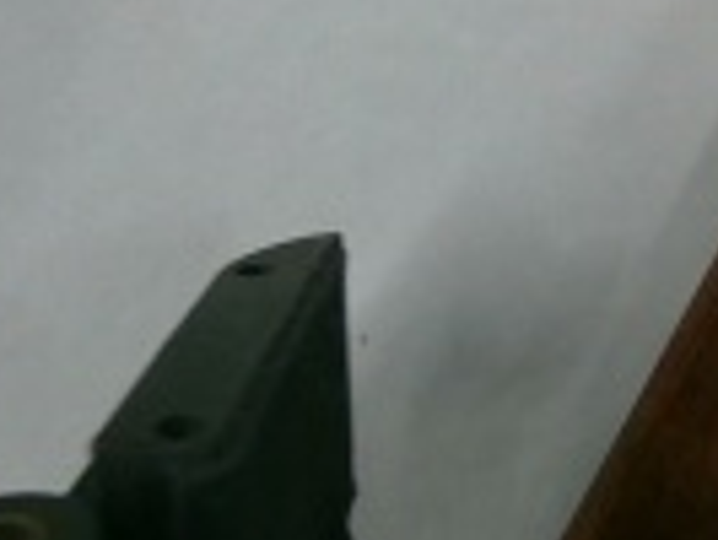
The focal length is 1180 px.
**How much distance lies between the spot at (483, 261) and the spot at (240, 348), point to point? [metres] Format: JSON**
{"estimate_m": 0.046}

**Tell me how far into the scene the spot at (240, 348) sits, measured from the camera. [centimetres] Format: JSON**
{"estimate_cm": 8.1}

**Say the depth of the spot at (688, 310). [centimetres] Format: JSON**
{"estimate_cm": 11.7}

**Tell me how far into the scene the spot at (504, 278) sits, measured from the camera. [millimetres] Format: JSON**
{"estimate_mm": 122}

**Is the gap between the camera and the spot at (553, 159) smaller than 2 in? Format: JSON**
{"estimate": false}

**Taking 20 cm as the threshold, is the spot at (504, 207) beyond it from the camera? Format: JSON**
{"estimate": false}

